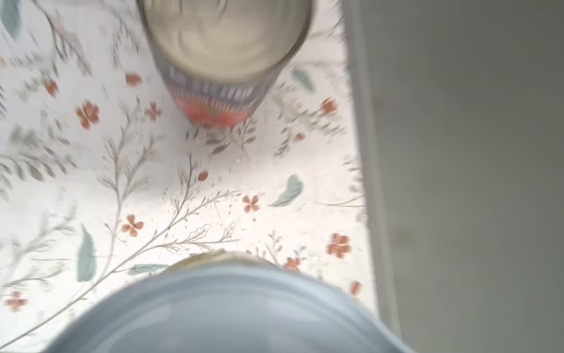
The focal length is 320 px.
### From the point at (285, 81), how far is the point at (141, 43) in centimetres? Return JSON.
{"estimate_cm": 10.8}

### Is the point at (67, 166) at less than 30 centimetres from the camera? Return JSON.
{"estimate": true}

### What distance is the point at (141, 43) from the camera at in centimetres? Return JSON.
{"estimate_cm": 21.7}

### Which has the lower depth value, the point at (105, 23) or the point at (272, 45)? Return JSON.
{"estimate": "point at (272, 45)"}

